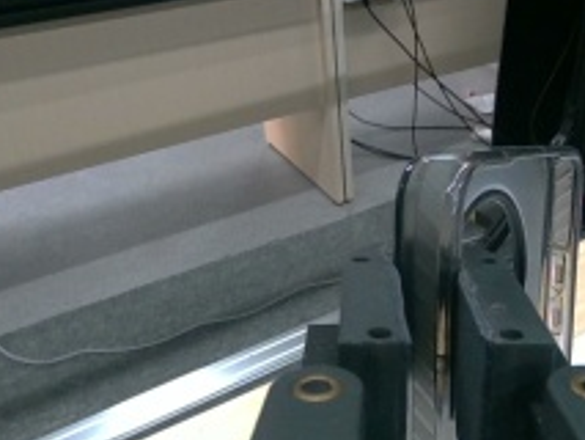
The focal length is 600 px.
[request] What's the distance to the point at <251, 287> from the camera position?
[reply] 5.3 feet.
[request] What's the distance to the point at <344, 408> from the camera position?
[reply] 0.2 feet.
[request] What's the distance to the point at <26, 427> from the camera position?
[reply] 4.3 feet.
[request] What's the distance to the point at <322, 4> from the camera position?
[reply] 5.1 feet.
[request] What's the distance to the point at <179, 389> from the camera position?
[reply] 4.3 feet.
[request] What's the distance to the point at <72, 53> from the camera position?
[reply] 4.6 feet.
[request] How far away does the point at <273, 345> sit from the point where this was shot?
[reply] 4.5 feet.
